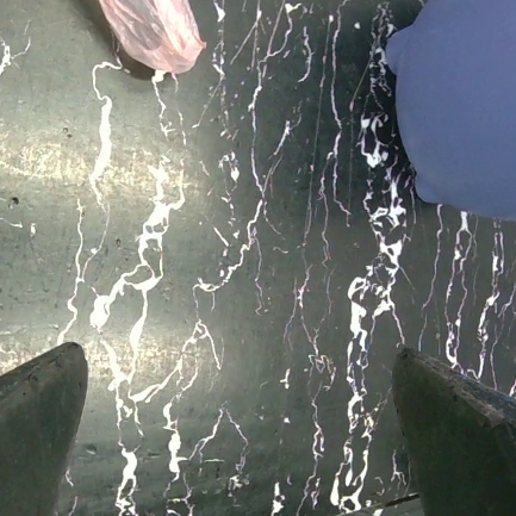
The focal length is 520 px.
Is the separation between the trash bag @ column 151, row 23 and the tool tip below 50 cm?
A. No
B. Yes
B
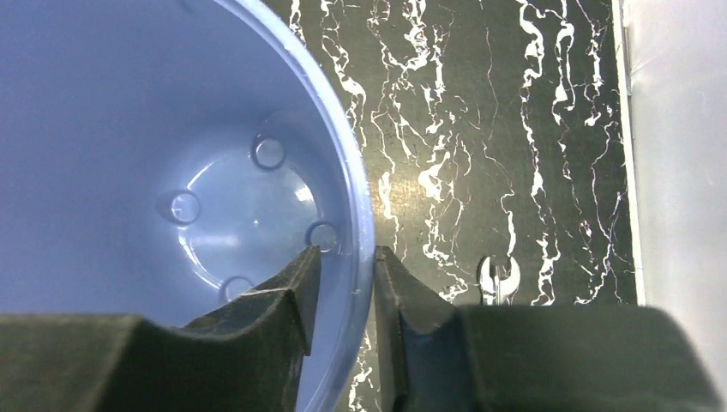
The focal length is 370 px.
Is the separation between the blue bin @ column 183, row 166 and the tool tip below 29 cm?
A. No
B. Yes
B
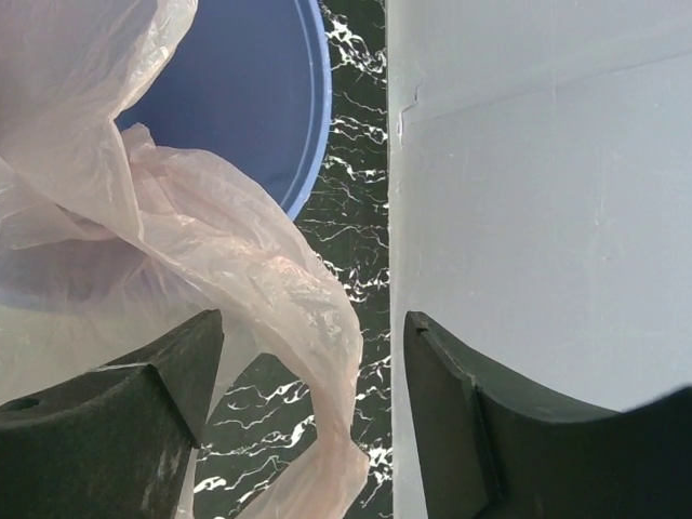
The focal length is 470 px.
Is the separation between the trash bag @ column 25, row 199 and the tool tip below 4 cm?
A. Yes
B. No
B
